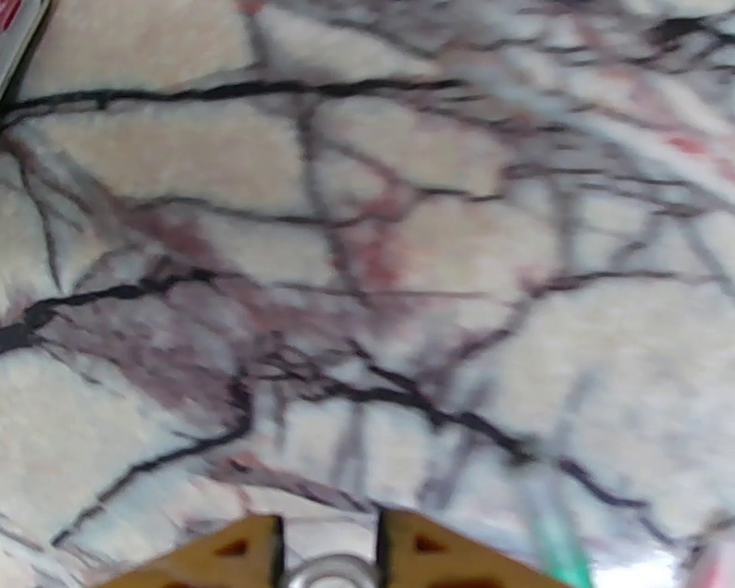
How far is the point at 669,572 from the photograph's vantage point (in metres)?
0.188

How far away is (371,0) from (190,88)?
0.061 m

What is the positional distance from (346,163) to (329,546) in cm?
11.7

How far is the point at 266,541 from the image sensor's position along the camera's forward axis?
81 mm

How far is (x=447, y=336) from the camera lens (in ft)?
0.585

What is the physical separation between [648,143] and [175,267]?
151 mm

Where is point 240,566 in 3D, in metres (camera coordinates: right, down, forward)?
(-0.016, 0.036, 0.074)

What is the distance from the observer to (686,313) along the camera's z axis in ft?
0.596

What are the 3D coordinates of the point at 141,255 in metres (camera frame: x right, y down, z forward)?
(-0.066, -0.011, 0.174)

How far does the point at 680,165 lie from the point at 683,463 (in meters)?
0.100

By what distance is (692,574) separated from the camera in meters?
0.187

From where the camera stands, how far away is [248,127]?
17.3cm

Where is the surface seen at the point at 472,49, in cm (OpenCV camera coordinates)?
(3.2, -7.3, 17.4)

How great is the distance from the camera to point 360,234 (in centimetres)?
17.6

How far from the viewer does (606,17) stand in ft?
0.573

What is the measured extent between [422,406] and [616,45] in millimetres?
129

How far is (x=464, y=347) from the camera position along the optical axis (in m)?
0.179
